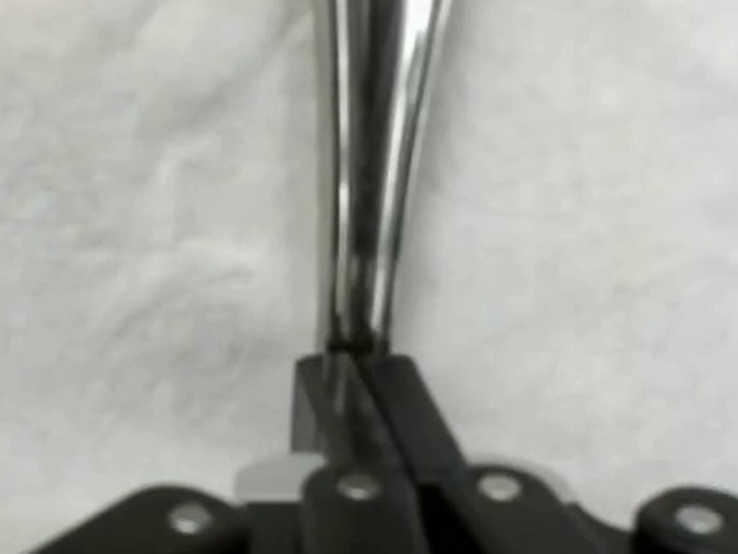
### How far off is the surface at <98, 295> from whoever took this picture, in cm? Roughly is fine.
About 17 cm.

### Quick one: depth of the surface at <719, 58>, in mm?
About 180 mm.

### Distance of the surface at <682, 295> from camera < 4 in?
Nope.

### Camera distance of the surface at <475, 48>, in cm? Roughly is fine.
About 17 cm.

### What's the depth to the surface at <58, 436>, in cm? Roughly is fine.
About 18 cm.

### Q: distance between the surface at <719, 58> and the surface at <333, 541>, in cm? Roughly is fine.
About 10 cm.

